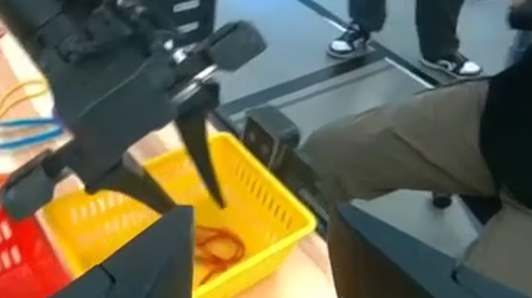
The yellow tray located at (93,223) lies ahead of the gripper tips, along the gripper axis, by 21 cm.
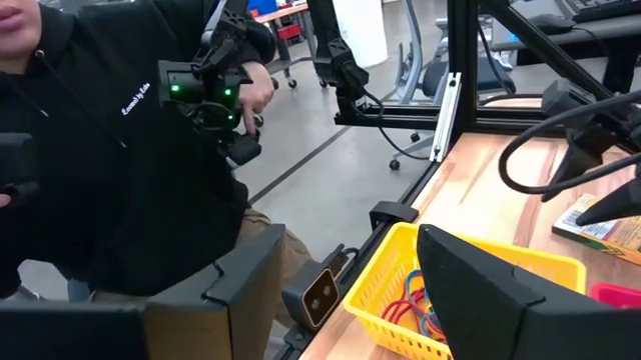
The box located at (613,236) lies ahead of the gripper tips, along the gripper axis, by 18 cm.
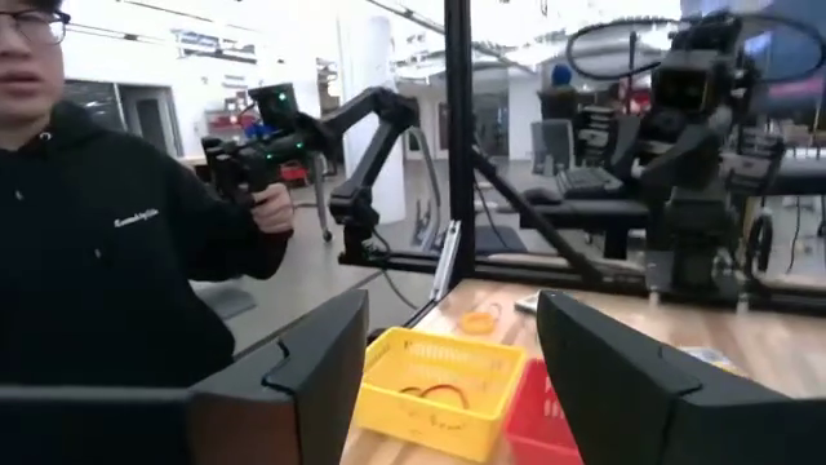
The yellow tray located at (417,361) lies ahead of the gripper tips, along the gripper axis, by 29 cm.
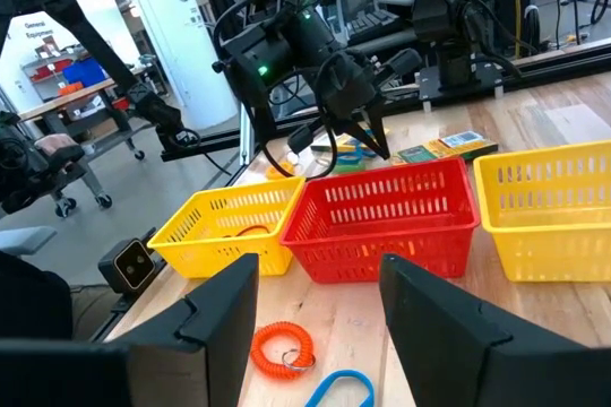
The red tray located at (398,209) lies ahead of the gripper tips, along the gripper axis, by 25 cm.
